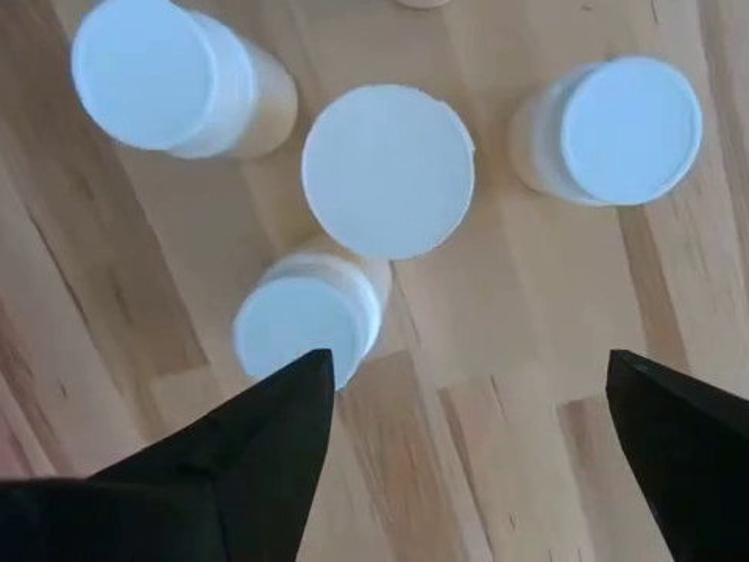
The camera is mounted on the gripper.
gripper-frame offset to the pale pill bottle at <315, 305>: 41 millimeters to the left, 3 millimeters up and 27 millimeters forward
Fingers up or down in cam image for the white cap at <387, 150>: Up
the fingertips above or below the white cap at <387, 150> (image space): Below
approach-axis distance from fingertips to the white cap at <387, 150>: 36 millimeters
